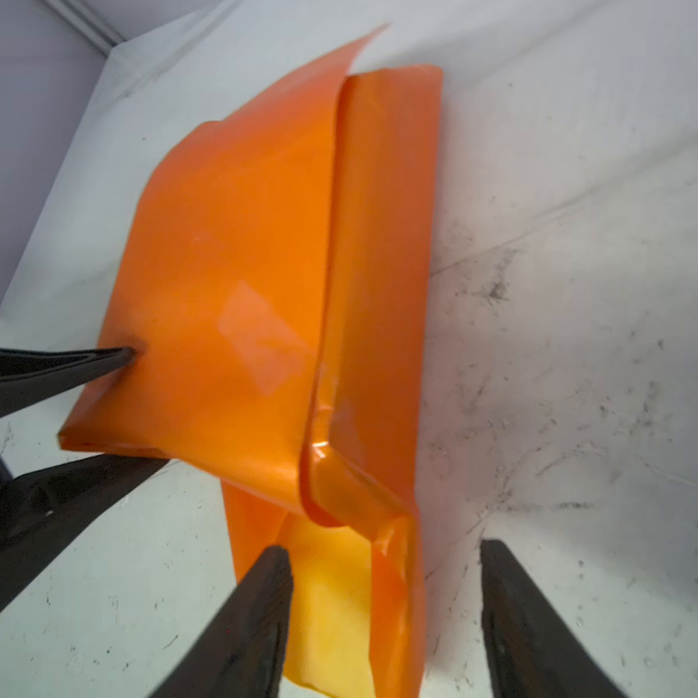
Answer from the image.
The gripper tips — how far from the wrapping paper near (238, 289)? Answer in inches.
about 3.9 inches
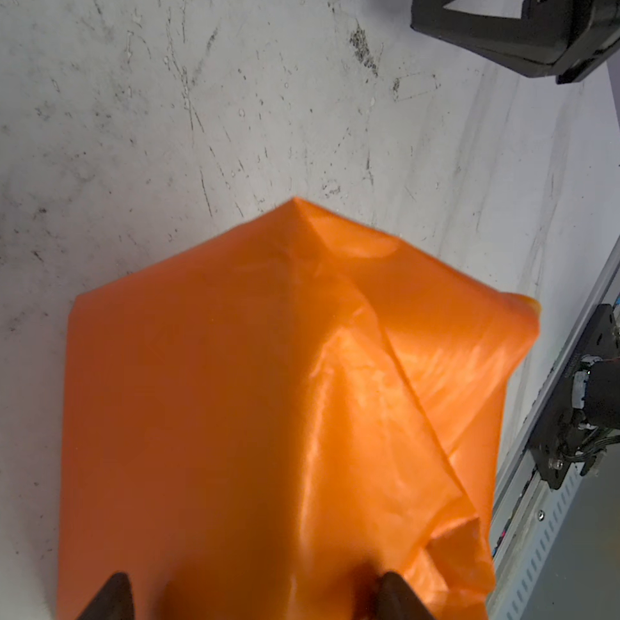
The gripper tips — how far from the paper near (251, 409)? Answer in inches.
about 1.7 inches
